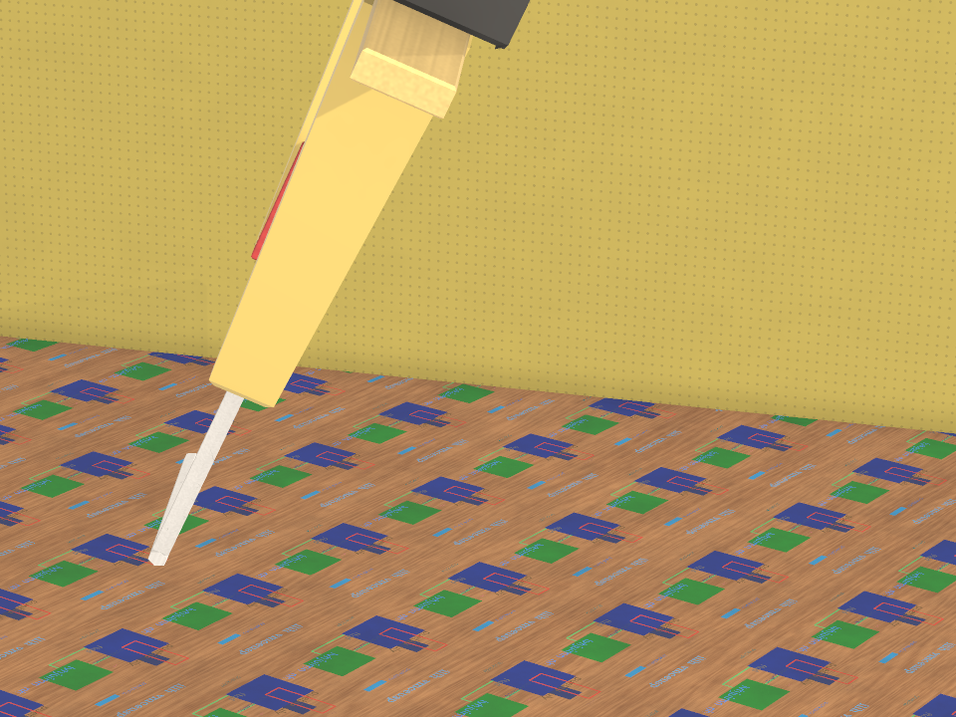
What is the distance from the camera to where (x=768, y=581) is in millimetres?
3425

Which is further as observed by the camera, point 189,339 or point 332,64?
point 189,339

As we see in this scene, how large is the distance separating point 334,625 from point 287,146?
35.44 inches

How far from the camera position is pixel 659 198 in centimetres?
389.0

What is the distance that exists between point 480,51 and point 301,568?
787 millimetres

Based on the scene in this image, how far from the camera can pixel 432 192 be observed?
3.963 m

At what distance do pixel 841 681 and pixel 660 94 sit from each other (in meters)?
0.947

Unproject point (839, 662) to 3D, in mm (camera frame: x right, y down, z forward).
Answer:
(372, 313, 3222)

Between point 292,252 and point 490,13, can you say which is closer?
point 490,13

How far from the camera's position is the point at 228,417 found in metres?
0.566

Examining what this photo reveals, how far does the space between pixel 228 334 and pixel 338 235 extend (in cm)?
3.0

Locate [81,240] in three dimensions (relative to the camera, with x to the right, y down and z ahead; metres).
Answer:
(-0.520, -0.155, 4.105)

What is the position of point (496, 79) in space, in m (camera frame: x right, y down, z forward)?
(0.023, -0.347, 3.896)

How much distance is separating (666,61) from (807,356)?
16.10 inches

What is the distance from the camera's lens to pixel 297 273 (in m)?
0.532

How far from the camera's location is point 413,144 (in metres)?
0.514

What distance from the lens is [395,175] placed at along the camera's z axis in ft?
1.698

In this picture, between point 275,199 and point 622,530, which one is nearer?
point 275,199

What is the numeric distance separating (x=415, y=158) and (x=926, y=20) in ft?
2.191

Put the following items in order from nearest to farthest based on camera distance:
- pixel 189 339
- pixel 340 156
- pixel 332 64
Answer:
pixel 340 156
pixel 332 64
pixel 189 339

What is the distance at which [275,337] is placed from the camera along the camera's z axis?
0.540m

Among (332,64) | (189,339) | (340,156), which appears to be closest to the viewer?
(340,156)

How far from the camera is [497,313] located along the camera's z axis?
3.991 metres
